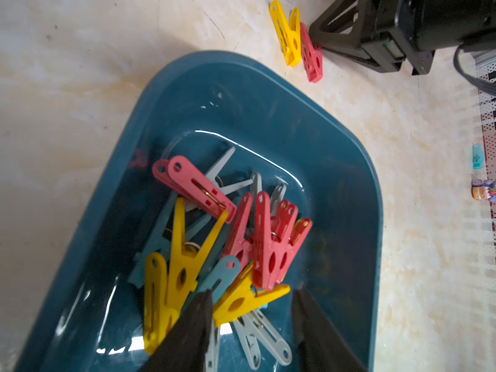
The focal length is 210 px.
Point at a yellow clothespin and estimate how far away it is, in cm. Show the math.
Position in the image: (288, 31)
Opposite edges: (277, 35), (299, 28)
Size in pixels = √((299 - 277)² + (35 - 28)²) = 23 px
Physical size ≈ 2.3 cm
Distance from the camera = focal length · physical size / size in pixels = 210 · 2.3 / 23 = 21.0 cm
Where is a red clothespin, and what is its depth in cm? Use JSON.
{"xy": [176, 172], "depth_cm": 10.5}
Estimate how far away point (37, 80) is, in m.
0.113
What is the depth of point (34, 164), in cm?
10.9
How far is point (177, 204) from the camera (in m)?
0.120
